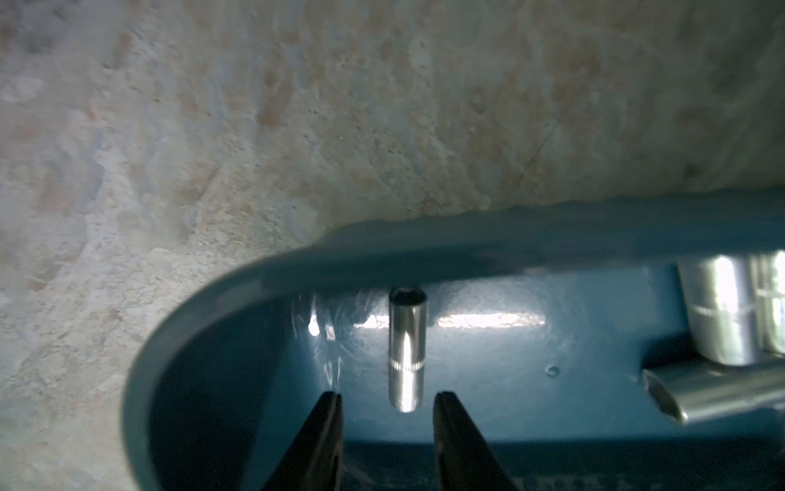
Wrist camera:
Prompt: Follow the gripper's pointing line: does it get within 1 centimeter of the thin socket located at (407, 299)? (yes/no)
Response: No

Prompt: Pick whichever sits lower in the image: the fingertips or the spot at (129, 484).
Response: The spot at (129, 484) is lower in the image.

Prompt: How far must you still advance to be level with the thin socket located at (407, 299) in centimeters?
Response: Still 2.6 centimeters.

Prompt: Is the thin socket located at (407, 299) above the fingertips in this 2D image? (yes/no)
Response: Yes.

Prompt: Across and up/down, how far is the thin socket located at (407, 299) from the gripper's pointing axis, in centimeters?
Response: You'd move 0.7 centimeters to the right and 2.3 centimeters up.

